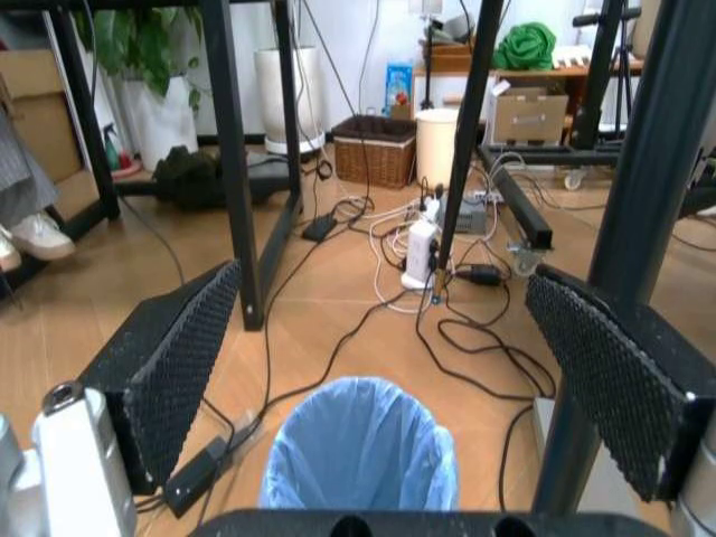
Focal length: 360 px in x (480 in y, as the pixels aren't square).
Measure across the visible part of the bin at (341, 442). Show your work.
Physical span ~ 23.0 cm
Edge pixels: (273, 441), (453, 444)
Span in pixels = sqrt((453 - 273)**2 + (444 - 441)**2) = 180 px
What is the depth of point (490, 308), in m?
1.11
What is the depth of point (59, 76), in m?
2.08
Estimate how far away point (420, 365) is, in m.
0.94
